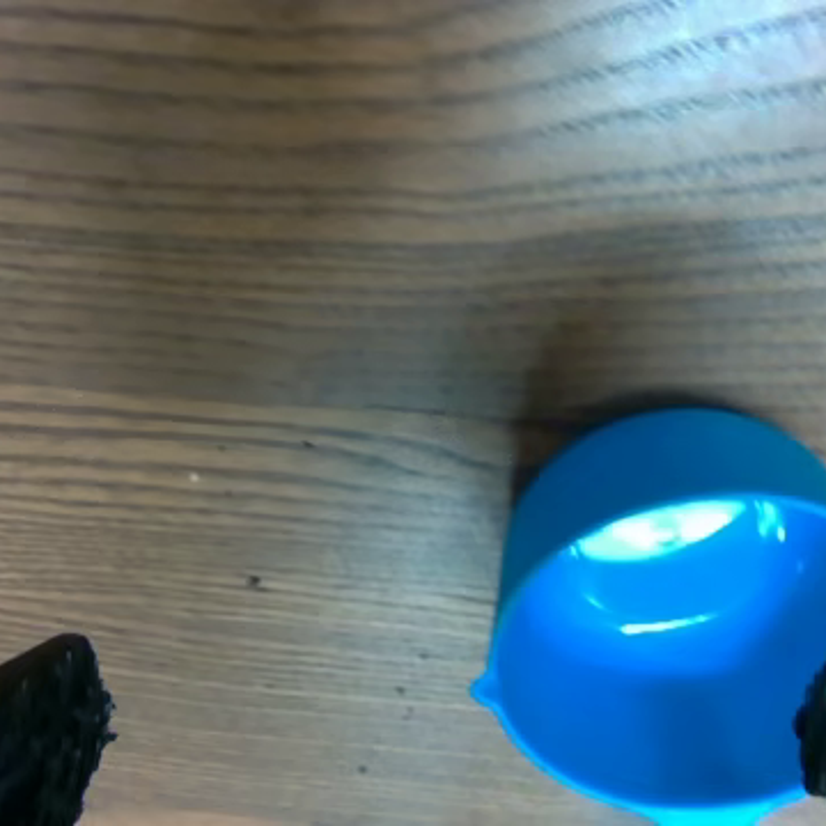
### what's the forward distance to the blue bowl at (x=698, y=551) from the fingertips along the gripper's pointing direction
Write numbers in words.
eight centimetres

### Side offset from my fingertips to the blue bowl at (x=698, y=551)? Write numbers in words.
right: six centimetres

